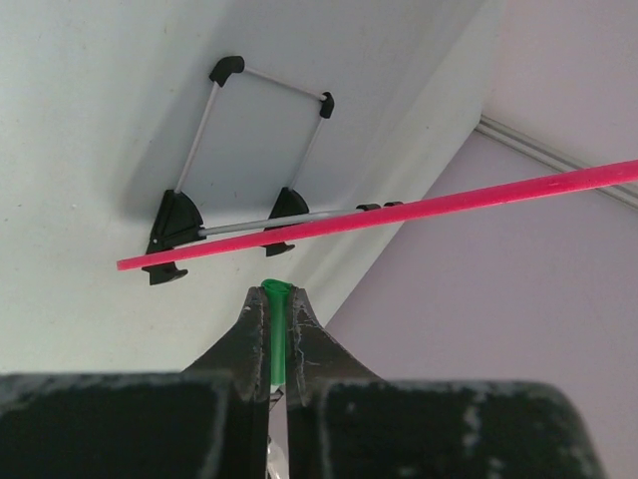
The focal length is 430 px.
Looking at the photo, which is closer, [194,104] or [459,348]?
[194,104]

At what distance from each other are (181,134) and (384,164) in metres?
0.384

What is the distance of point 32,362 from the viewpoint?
28.6 centimetres

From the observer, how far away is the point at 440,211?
16.1 cm

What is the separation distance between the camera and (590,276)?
819 millimetres

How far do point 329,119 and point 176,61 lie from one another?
0.669ft

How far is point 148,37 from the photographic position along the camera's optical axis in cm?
22.2

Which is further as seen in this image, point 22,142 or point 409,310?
point 409,310

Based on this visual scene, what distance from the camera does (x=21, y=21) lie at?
0.560 ft

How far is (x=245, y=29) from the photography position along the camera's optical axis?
273 mm

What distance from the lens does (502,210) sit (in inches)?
35.26

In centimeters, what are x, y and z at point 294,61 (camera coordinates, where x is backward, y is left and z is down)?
(-33.0, 2.0, -13.8)

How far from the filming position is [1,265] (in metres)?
0.226

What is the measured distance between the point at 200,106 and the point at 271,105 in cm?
7.3

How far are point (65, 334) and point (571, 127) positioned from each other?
0.826 meters

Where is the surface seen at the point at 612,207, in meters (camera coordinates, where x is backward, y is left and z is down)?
(-0.846, -0.551, -0.061)

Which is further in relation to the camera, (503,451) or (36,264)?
(36,264)

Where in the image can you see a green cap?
[276,330]
